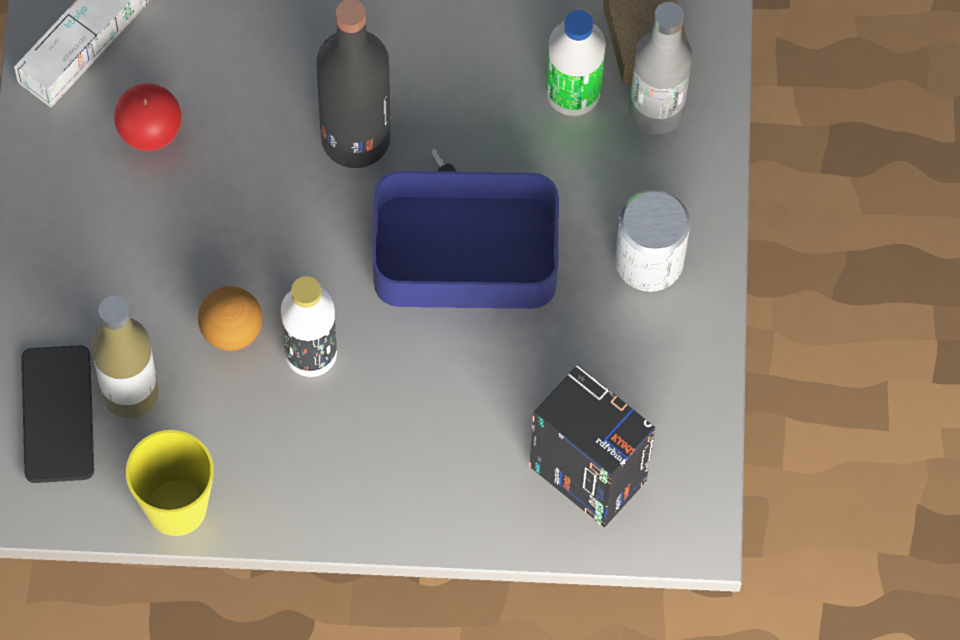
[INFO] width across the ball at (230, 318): 7 centimeters
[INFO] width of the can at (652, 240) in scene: 7 centimeters
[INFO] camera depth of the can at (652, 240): 398 centimeters
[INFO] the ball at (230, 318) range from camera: 399 centimeters
